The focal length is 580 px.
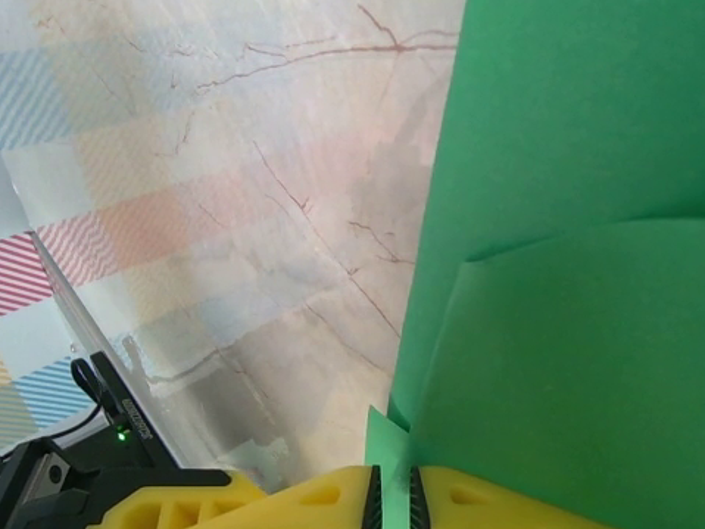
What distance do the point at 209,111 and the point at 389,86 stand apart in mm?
58

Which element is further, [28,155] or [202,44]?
[28,155]

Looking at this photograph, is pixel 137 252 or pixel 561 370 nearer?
pixel 561 370

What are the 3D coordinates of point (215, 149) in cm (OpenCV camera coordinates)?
(-2.8, -2.4, 12.2)

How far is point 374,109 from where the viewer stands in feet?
0.243

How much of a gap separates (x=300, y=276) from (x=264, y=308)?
0.086 ft

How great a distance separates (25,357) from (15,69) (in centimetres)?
49.1

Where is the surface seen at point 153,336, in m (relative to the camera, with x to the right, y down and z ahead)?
(-0.090, 0.033, 0.267)

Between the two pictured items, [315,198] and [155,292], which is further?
[155,292]

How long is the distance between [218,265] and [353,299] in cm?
6.3

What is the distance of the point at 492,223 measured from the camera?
0.064m

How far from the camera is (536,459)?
70mm

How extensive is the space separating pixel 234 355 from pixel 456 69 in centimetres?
12.8

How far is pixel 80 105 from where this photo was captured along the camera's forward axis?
8.11 inches

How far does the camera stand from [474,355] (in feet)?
0.239

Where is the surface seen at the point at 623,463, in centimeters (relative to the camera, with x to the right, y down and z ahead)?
(2.9, 2.1, 6.0)

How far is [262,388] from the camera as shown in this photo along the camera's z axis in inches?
6.32

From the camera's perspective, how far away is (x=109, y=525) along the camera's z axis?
0.162m

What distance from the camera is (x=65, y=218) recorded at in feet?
1.152

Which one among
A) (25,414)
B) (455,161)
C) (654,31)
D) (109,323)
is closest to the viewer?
(654,31)

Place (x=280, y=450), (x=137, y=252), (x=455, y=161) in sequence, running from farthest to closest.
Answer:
(x=137, y=252) > (x=280, y=450) > (x=455, y=161)

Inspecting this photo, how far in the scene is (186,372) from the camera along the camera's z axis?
9.35 inches
